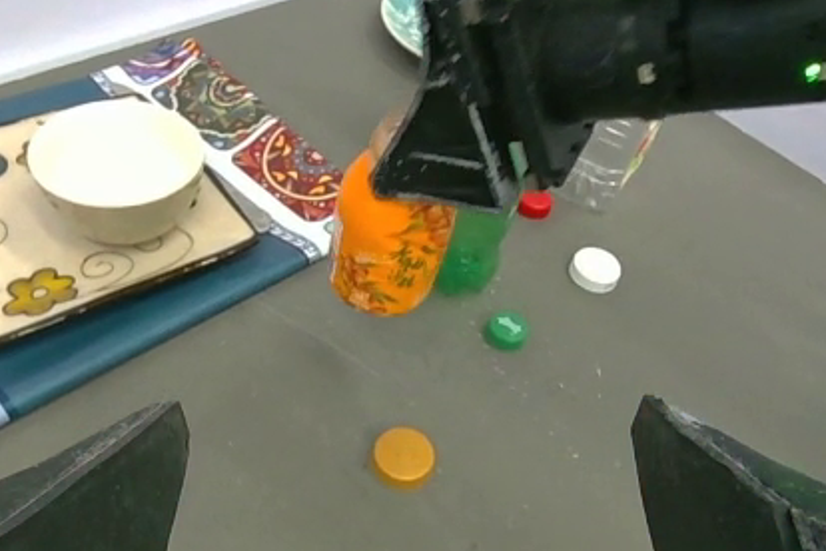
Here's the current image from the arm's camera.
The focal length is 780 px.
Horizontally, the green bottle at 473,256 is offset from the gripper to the right.
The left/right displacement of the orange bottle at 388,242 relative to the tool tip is 1.0 cm to the left.
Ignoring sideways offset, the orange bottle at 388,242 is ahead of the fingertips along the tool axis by 20.5 cm.
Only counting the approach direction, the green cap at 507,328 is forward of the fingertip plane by 28.1 cm.
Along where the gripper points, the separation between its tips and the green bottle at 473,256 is 31.9 cm.
